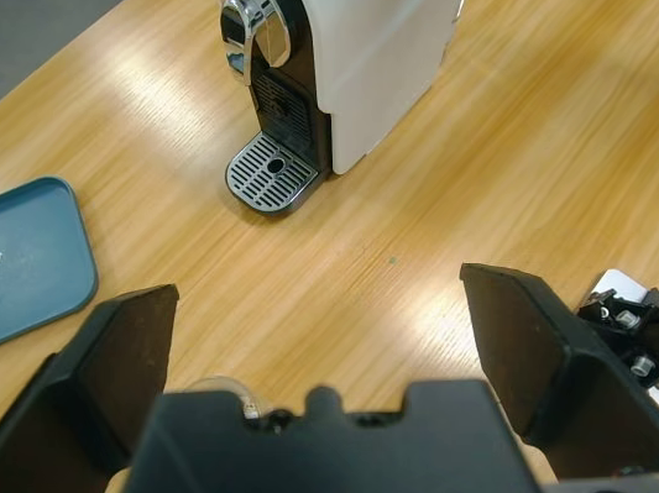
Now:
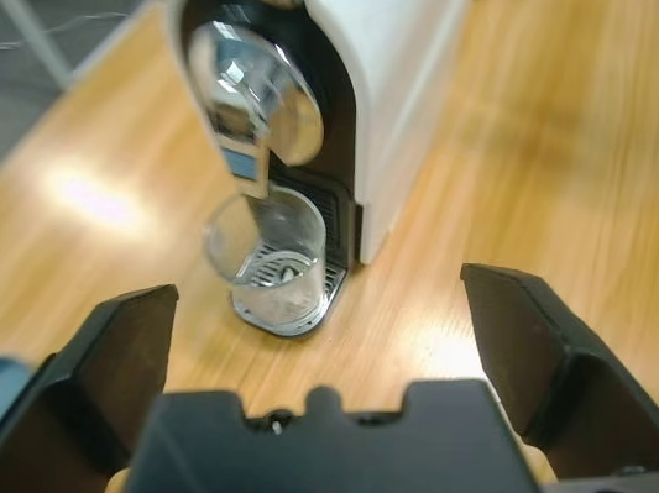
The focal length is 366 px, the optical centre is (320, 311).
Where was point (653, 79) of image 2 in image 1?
[647, 77]
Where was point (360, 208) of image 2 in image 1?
[328, 117]
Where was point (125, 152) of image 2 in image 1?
[176, 39]
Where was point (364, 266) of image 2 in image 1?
[337, 176]
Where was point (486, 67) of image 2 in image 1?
[501, 31]
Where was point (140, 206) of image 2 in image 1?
[178, 88]
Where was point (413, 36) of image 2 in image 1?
out of view
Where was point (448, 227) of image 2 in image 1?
[413, 162]
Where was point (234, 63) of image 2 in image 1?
out of view
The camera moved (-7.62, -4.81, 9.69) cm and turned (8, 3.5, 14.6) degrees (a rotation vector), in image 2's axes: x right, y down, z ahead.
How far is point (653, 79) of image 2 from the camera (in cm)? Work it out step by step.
Match in image 1: (647, 77)
Lens distortion: too large to triangulate
Depth by eye ≈ 38.5 cm
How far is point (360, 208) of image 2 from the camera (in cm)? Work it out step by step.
Match in image 1: (328, 117)
Lens distortion: small
Without the rotation = (328, 117) rotated by (-8, -3.5, -14.6) degrees = (266, 184)
Shift in x = 266 − 360 = -94 px
Pixels from centre = 266 − 320 = -54 px
Depth = (focal length × move right − pixels from centre × move ahead) ÷ shift = (366 × (-7.62) − (-54) × 9.69) ÷ (-94) = (-2788.92 − (-523.26)) ÷ (-94) = -2265.66 ÷ (-94) = 24.1 cm
